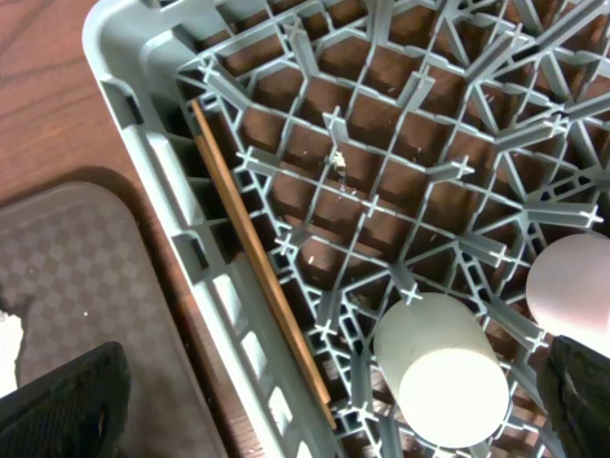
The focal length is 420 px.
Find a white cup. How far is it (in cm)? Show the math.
Position in the image: (433, 352)
Edge pixels: (393, 395), (490, 346)
Size in the image = √((490 - 393)² + (395 - 346)²) = 109 px
Actual size ≈ 6.0 cm
Depth = focal length · actual size / size in the image = 420 · 6.0 / 109 = 23.1 cm
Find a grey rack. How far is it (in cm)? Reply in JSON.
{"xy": [604, 174], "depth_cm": 29.0}
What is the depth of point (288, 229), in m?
0.318
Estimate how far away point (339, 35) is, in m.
0.301
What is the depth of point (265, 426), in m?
0.236
